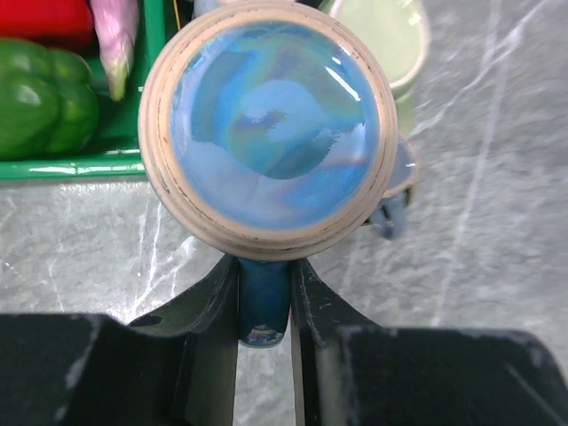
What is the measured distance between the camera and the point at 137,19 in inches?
10.21

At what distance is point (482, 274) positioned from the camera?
1.177ft

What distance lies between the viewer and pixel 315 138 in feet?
0.341

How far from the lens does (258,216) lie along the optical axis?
0.102 metres

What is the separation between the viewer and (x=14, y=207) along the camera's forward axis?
10.88 inches

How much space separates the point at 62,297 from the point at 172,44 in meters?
0.270

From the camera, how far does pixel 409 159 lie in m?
0.234

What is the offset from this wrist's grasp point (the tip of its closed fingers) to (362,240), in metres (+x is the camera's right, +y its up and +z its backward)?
(0.082, -0.007, -0.183)

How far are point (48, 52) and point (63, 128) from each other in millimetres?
43

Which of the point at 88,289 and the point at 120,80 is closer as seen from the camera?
the point at 120,80

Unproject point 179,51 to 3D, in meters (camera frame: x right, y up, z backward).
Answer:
(-0.029, 0.046, -0.098)

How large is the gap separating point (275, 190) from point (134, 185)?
22.6 cm

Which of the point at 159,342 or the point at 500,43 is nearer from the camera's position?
the point at 159,342

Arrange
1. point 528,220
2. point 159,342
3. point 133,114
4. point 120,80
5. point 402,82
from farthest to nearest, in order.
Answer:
point 528,220 → point 133,114 → point 120,80 → point 402,82 → point 159,342

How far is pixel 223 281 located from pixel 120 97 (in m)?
0.216

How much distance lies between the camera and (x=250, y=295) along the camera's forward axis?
12.4 centimetres

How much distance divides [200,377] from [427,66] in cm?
35.5

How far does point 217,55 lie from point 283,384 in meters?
0.309

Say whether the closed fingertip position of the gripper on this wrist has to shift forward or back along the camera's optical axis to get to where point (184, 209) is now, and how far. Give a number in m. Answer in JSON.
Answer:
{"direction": "back", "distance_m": 0.049}

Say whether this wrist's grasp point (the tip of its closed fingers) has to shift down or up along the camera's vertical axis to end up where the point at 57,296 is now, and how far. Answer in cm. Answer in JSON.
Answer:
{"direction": "down", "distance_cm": 5.0}

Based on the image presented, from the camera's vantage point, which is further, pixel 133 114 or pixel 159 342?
pixel 133 114

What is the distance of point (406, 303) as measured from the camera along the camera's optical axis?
34.5cm

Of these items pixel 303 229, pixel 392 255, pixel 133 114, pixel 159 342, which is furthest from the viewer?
pixel 392 255

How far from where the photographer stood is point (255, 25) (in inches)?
3.97

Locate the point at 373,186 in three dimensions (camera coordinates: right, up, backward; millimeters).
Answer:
(29, 9, -111)

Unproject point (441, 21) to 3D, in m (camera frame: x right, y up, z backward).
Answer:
(0.153, 0.187, -0.332)

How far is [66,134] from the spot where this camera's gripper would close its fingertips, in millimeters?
166
